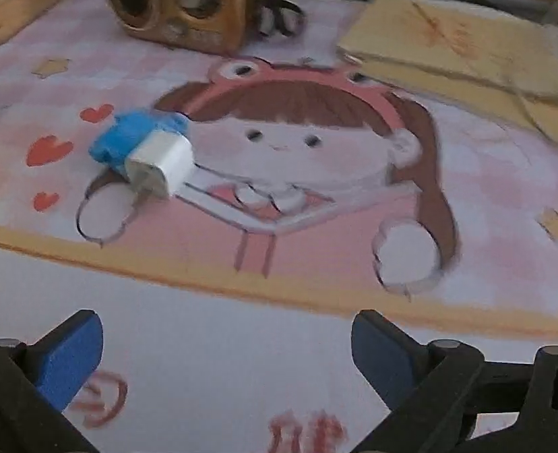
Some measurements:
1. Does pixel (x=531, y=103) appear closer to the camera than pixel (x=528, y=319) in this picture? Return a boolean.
False
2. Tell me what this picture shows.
A gripper's dark fingers reach over a cartoon-printed mat with a small white and blue object on it and a few items along the far edge.
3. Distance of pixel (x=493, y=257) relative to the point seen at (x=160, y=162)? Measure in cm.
About 18.0 centimeters, straight-line.
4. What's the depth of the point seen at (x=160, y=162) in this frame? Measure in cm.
It's about 25.7 centimeters away.
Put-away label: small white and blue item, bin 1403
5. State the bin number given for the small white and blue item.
Bin 1403
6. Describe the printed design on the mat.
It shows a cartoon girl with brown hair and a red headband, with red hearts beside her.
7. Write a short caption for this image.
Gripper above a cartoon-printed mat
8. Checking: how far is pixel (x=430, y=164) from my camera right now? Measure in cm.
Around 29.2 centimeters.
